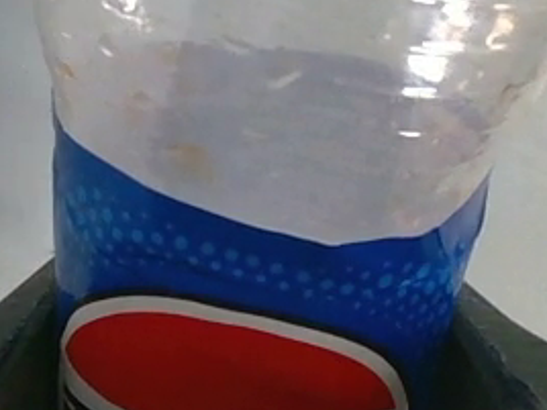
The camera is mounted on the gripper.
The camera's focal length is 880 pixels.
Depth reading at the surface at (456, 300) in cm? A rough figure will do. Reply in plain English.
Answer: The depth is 11 centimeters.
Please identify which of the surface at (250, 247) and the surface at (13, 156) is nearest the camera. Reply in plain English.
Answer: The surface at (250, 247) is nearer.
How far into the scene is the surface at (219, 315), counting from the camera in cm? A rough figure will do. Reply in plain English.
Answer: About 10 centimeters from the camera.
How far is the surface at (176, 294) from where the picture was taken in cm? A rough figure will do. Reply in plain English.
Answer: Approximately 10 centimeters.
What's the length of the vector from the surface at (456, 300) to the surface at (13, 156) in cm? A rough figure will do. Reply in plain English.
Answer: 11 centimeters
